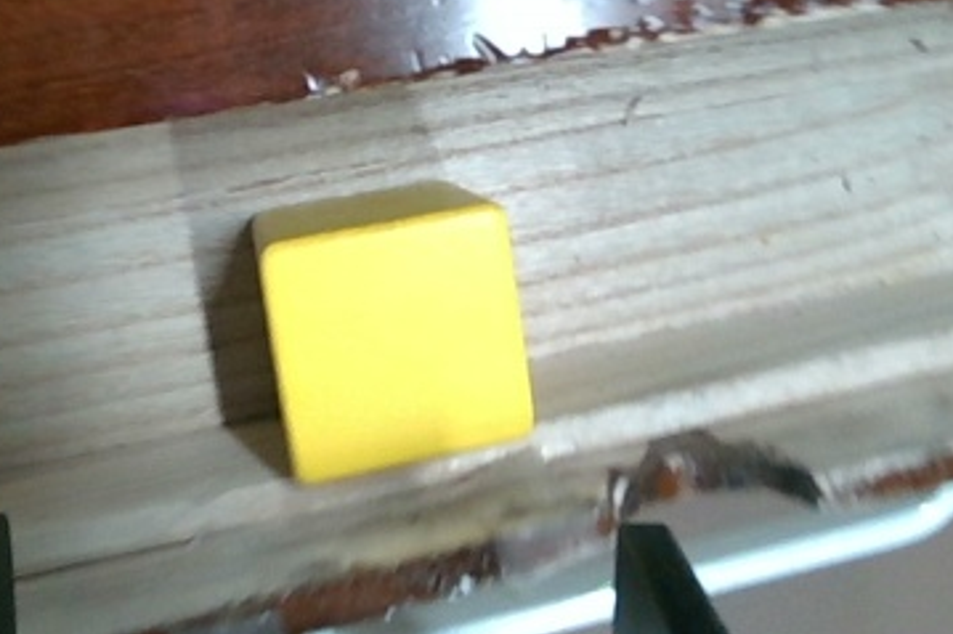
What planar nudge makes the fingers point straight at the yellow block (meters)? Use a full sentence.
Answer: Lining the jaws up with the yellow block requires a translation of 0.012 m to the right and 0.029 m up.
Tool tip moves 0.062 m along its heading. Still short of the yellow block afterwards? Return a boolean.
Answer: false
